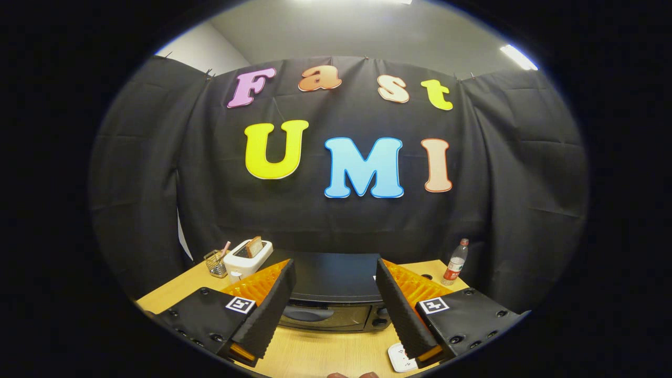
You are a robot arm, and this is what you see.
By my estimate, the spot at pixel (356, 255) is 47 cm from the camera.
For the spot at pixel (474, 188) versus the spot at pixel (336, 303), the deeper object is the spot at pixel (474, 188).
The spot at pixel (336, 303) lies at a distance from the spot at pixel (232, 166) of about 74 cm.
From the spot at pixel (335, 94) to the spot at pixel (406, 225) it is 77 cm.
Looking through the camera, the spot at pixel (406, 225) is about 71 cm away.
